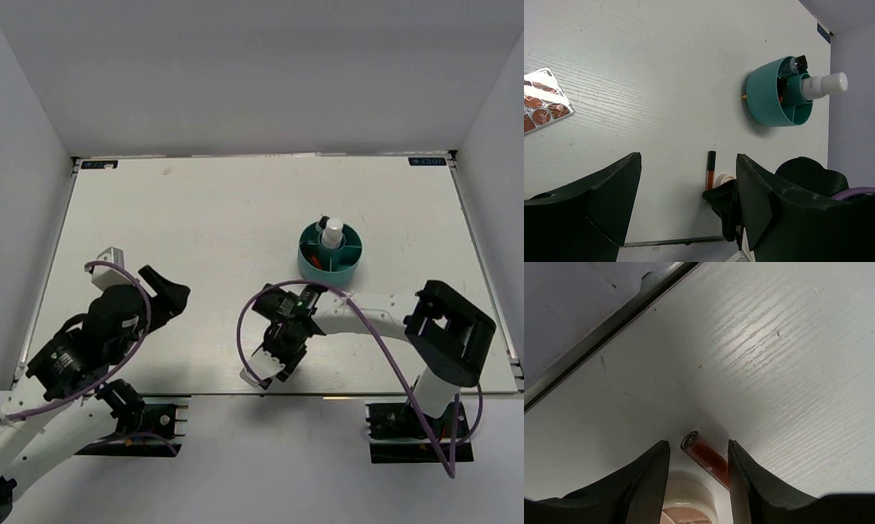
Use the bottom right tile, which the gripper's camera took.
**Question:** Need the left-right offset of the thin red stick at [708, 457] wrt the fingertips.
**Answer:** 0.6 cm right.

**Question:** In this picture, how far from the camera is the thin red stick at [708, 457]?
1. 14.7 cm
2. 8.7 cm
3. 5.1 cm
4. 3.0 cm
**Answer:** 1. 14.7 cm

